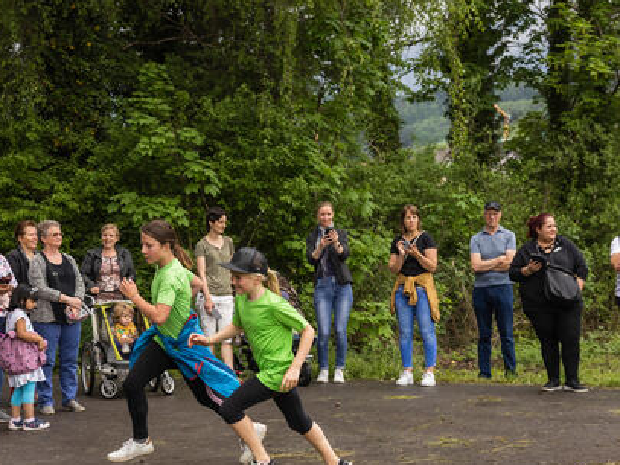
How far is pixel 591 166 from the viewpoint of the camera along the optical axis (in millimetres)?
20202

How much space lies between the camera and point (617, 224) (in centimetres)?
1960

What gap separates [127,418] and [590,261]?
1253 cm

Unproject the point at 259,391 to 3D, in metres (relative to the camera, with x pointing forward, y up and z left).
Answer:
(6.01, -1.09, 0.35)

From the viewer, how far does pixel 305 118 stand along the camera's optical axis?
46.4ft

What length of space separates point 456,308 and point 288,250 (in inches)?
183

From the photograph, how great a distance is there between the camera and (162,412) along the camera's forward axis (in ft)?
31.1

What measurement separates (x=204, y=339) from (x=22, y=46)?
32.1 feet

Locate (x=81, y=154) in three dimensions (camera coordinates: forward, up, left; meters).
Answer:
(15.31, 1.36, 4.01)

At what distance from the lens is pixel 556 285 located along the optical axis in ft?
32.2

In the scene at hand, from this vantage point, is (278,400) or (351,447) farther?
(351,447)

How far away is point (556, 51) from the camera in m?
22.9

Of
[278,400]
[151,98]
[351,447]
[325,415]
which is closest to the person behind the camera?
[278,400]

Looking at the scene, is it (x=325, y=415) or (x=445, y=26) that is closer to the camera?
(x=325, y=415)

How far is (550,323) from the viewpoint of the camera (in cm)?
1004

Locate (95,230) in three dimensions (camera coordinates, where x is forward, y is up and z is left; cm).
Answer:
(1489, 3, 367)

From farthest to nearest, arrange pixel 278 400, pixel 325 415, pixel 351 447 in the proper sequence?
pixel 325 415
pixel 351 447
pixel 278 400

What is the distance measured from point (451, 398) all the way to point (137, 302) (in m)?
4.50

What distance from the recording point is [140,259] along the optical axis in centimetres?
1462

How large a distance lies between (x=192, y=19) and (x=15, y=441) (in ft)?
32.0

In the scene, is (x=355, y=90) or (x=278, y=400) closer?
(x=278, y=400)

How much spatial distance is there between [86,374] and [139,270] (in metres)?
3.48

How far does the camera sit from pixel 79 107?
15.4 metres
